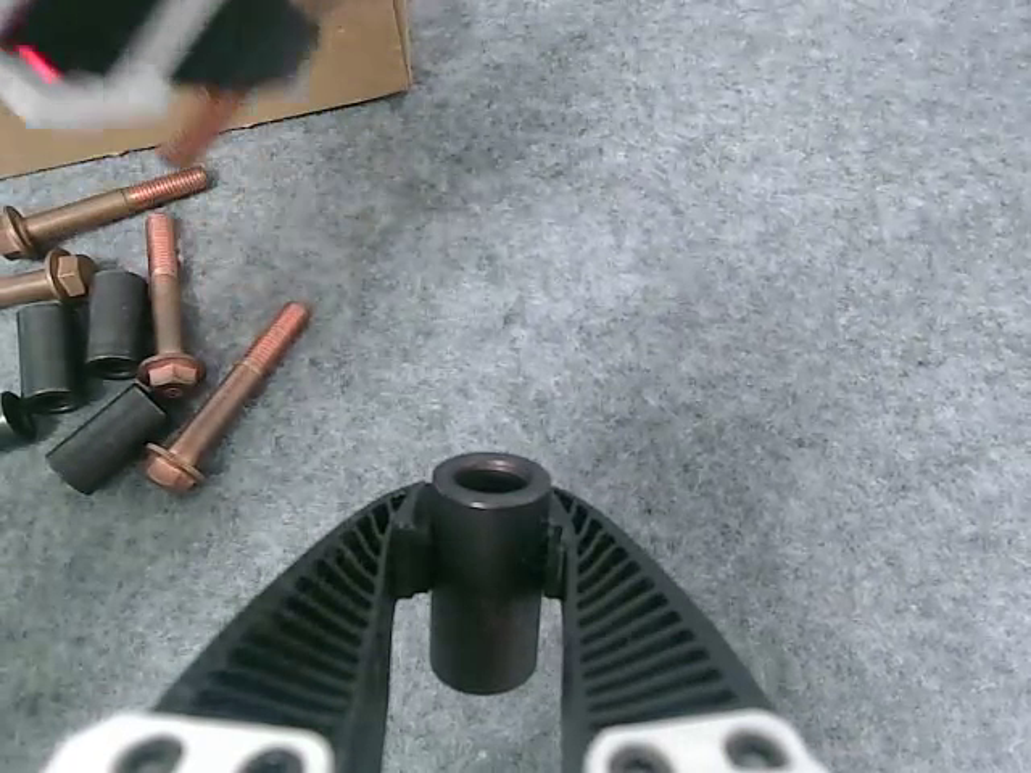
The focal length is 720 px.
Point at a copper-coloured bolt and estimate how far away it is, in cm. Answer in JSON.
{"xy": [169, 466], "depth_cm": 22.6}
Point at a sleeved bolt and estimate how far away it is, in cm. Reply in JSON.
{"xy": [169, 371], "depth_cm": 23.6}
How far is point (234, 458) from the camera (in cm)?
24.1
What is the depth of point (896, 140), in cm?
29.6
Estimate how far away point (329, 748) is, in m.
0.073
